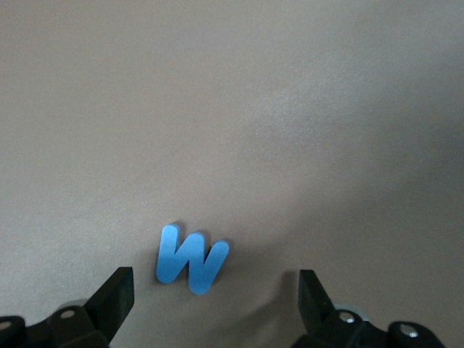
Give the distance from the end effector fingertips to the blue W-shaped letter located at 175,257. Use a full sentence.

The Euclidean distance from the gripper fingertips to the blue W-shaped letter located at 175,257 is 30 millimetres.

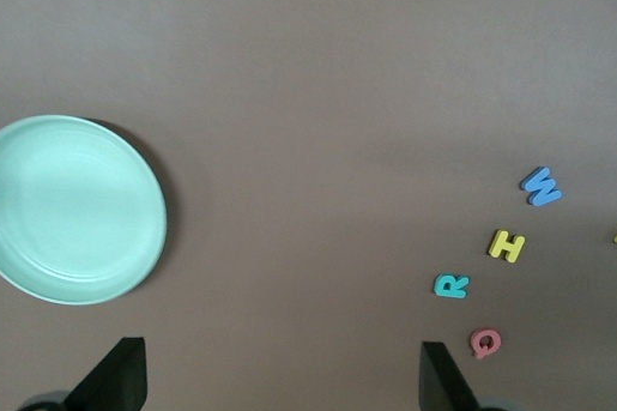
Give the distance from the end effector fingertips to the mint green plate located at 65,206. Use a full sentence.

The Euclidean distance from the gripper fingertips to the mint green plate located at 65,206 is 410 millimetres.

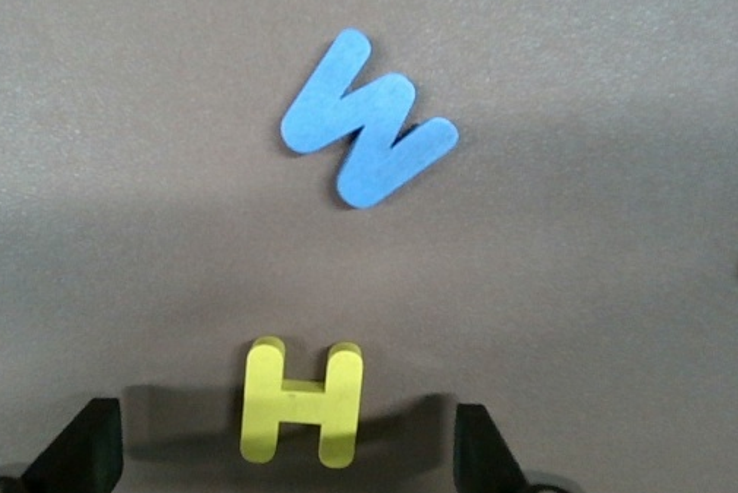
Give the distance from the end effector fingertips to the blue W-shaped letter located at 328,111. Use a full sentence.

The Euclidean distance from the gripper fingertips to the blue W-shaped letter located at 328,111 is 93 millimetres.

